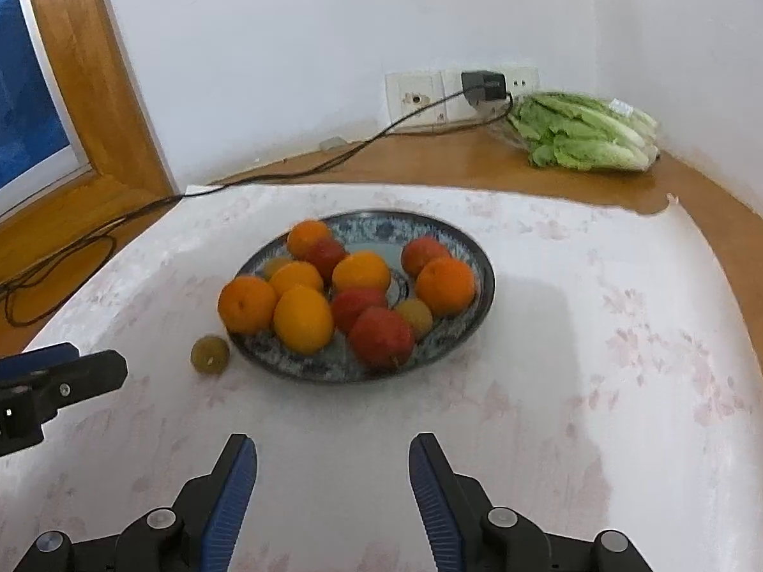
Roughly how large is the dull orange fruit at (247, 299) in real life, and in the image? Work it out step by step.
Physical size ~ 3.4 cm
Edges: (237, 333), (255, 276)
Size in the image = sqrt((255 - 237)**2 + (333 - 276)**2) = 60 px
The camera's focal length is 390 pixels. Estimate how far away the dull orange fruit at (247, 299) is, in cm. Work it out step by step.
Depth = focal length * physical size / size in the image = 390 * 3.4 / 60 = 22.1 cm
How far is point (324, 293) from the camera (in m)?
0.255
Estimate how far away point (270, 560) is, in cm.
15.4
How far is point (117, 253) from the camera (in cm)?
42.7
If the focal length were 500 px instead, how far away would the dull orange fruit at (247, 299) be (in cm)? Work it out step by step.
Depth = focal length * physical size / size in the image = 500 * 3.4 / 60 = 28.3 cm
